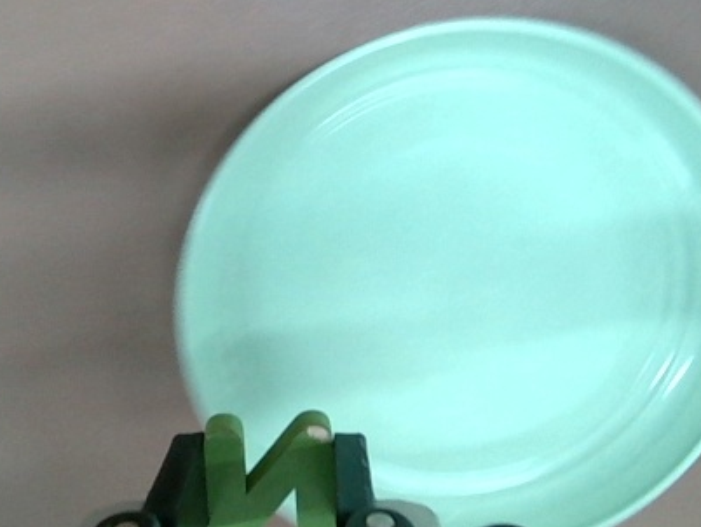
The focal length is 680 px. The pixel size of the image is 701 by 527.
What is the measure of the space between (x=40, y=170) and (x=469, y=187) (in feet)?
0.501

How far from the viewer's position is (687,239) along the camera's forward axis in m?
0.238

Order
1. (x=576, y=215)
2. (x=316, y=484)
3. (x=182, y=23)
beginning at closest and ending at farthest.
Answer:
(x=316, y=484)
(x=182, y=23)
(x=576, y=215)

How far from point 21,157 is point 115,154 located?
3.4 centimetres

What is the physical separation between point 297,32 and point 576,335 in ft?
0.488

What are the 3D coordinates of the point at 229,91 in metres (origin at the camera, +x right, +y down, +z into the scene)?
(-0.042, -0.059, 0.228)

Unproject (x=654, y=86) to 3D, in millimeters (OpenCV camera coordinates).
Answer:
(94, -55, 211)

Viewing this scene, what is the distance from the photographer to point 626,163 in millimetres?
233

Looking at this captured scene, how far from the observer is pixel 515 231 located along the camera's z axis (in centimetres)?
24.3

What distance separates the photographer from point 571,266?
0.811 ft

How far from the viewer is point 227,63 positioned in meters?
0.225

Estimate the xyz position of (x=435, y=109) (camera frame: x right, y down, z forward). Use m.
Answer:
(0.028, -0.052, 0.226)

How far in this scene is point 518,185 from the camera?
0.238m

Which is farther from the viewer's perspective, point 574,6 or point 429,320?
point 429,320

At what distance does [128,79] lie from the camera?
0.226m

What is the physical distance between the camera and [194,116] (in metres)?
0.230

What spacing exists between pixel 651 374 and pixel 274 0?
18.9 centimetres

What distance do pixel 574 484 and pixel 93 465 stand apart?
0.617ft

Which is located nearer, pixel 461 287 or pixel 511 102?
pixel 511 102

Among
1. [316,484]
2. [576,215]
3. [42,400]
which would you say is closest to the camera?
[316,484]

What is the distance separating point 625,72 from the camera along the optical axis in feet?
0.691

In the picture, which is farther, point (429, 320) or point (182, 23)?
point (429, 320)

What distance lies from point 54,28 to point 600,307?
217 mm
